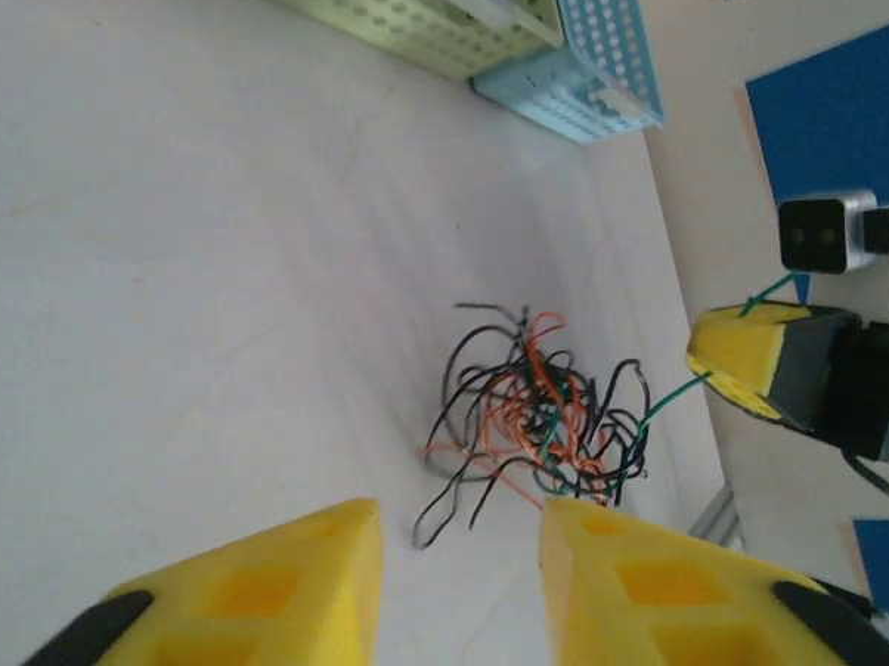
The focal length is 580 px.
[request] Estimate the gripper-frame move that brings the fingertips to the blue basket @ column 589, row 90. No need to be exact. Say it as you would aloud.
[reply] right by one hundred millimetres, up by thirty-three millimetres, forward by three hundred ninety-eight millimetres
[request] Estimate the gripper-frame move that brings the fingertips to the green basket @ column 455, row 15. No need to be exact. Say it as you would aloud.
[reply] left by one millimetre, up by eighty-one millimetres, forward by two hundred ninety-one millimetres
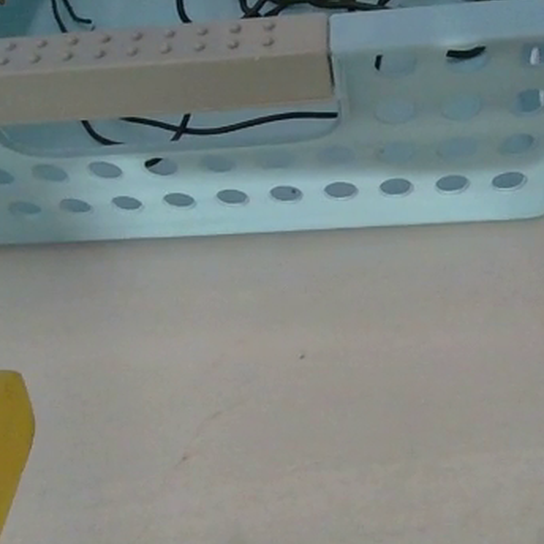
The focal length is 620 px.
[request] Estimate the gripper-frame move that brings the fingertips to the blue basket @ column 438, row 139. No need to be exact. Say it as you would aloud.
[reply] right by twenty-three millimetres, up by seventeen millimetres, forward by sixty-three millimetres
